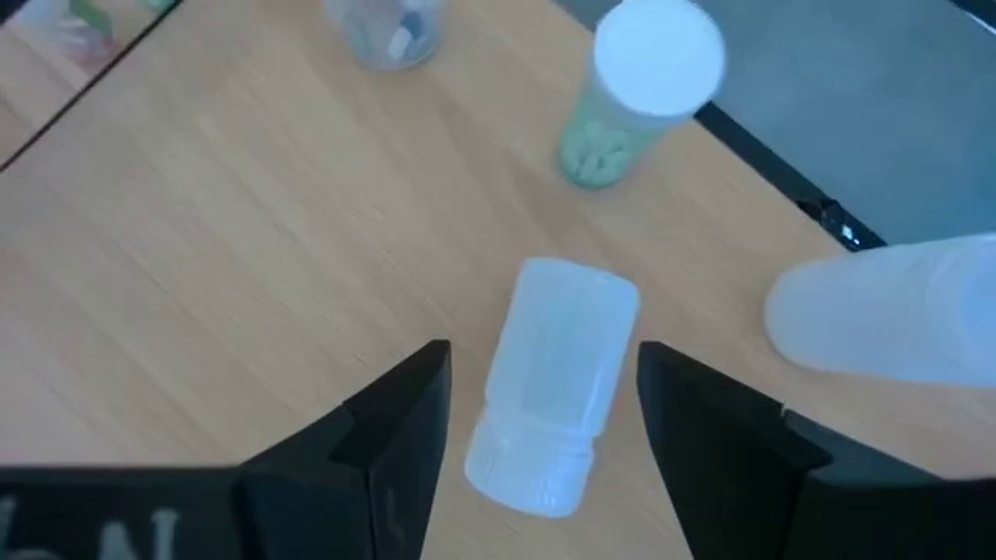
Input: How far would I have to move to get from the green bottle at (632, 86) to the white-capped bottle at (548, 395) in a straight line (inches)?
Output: 2.9 inches
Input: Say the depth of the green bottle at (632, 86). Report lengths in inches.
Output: 3.9 inches
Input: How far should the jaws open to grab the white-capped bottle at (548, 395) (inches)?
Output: 1.3 inches
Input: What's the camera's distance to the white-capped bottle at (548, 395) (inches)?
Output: 4.9 inches
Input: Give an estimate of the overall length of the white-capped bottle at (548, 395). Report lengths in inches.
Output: 2.5 inches
